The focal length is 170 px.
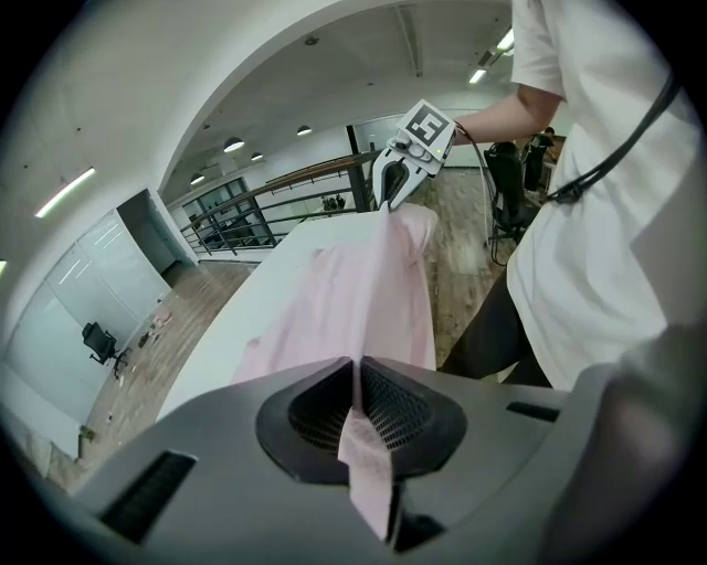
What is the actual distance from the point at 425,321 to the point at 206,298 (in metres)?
2.984

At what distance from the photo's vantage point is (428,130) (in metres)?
0.206

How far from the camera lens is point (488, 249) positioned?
153.2 centimetres

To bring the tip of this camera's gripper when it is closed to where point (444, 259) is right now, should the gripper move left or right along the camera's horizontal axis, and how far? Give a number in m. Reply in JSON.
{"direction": "right", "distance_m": 0.908}

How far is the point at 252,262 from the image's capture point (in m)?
2.372

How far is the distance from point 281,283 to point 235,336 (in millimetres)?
198

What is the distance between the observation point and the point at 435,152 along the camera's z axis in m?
0.218

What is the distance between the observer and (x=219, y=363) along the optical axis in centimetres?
30.8

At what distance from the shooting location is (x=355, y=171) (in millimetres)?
1161

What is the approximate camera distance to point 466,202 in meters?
2.530

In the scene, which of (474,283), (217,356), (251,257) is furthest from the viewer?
(251,257)

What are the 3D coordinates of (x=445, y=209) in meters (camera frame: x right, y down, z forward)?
(1.523, -1.153, 2.473)

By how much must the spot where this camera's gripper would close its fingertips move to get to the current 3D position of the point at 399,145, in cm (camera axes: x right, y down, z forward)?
(7.0, -28.4, 12.9)

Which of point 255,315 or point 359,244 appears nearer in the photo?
point 255,315

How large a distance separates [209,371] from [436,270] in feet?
5.452

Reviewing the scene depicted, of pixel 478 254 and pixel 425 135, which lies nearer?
pixel 425 135

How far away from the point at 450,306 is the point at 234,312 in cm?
132.4

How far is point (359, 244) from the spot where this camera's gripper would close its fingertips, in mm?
464

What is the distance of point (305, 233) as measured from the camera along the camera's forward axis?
74.3cm

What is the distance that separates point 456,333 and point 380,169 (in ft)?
3.689

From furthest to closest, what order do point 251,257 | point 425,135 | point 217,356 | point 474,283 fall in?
point 251,257 → point 474,283 → point 217,356 → point 425,135

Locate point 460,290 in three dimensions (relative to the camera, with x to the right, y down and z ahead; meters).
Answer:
(0.876, 0.107, 1.250)

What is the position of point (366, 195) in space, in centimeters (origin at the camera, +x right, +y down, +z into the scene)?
(9.9, -69.8, 133.0)

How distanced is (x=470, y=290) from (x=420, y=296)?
122.1cm

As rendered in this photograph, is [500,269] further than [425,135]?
Yes

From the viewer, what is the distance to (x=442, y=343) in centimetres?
97.7

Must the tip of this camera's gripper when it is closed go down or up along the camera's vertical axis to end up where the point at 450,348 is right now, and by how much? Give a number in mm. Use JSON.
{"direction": "down", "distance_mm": 397}
